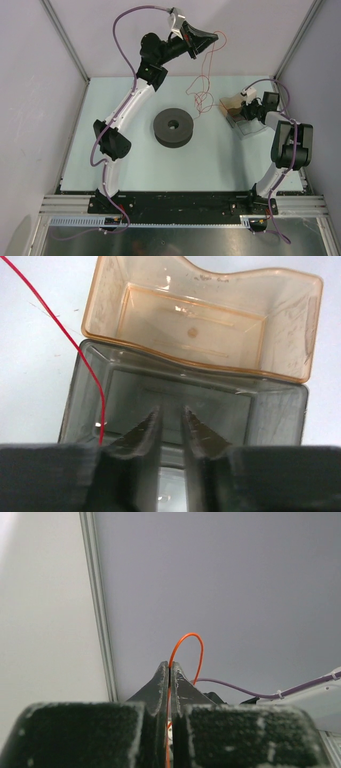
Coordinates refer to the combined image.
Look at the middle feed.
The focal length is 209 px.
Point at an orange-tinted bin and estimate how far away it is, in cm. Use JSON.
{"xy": [106, 304], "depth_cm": 16.4}
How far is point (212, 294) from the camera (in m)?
0.195
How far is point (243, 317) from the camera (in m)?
0.213
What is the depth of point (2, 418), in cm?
18.8
